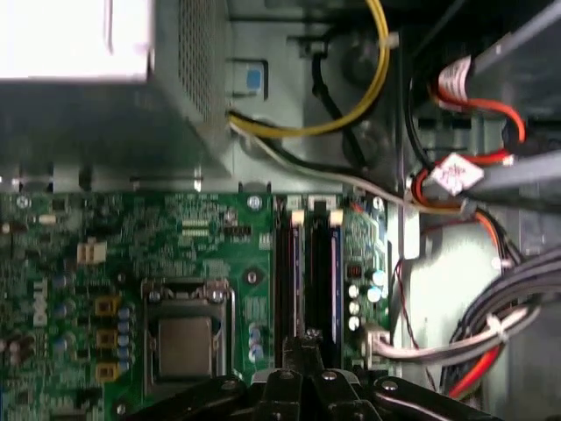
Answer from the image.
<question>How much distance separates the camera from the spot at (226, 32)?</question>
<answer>181 millimeters</answer>
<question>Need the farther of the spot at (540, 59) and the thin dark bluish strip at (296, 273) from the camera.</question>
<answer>the thin dark bluish strip at (296, 273)</answer>
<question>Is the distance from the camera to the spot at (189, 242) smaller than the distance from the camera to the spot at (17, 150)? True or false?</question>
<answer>false</answer>
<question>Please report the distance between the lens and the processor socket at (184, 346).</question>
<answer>194 millimeters</answer>
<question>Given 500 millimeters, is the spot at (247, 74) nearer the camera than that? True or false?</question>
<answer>true</answer>
